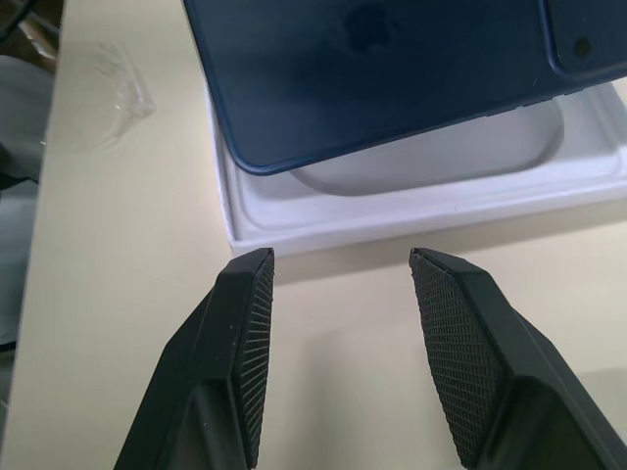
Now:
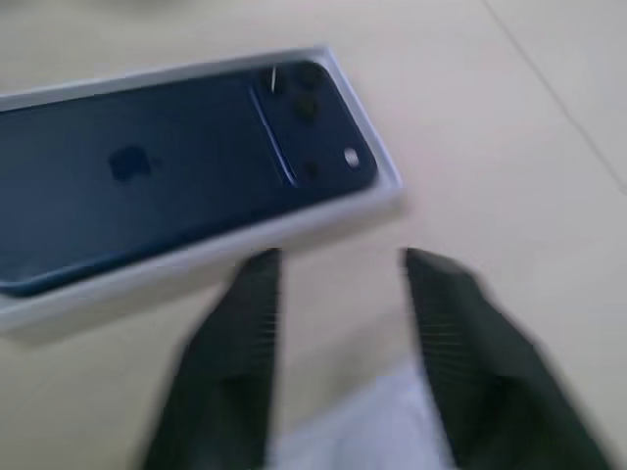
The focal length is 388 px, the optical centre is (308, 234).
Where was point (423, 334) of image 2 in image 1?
on the gripper
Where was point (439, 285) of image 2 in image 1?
on the gripper
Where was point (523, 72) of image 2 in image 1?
out of view
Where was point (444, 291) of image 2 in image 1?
on the gripper
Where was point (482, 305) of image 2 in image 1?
on the gripper
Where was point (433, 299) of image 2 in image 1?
on the gripper
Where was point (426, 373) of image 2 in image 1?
on the gripper
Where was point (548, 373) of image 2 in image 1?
on the gripper
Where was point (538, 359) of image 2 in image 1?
on the gripper
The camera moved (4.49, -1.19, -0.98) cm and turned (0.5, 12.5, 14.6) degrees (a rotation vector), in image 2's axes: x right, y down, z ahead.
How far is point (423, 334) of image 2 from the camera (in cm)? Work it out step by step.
In image 1: it moves with the camera, so can't triangulate
Estimated depth: about 8.5 cm
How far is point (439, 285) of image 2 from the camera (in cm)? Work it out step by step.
In image 1: it moves with the camera, so can't triangulate
Estimated depth: about 7.8 cm
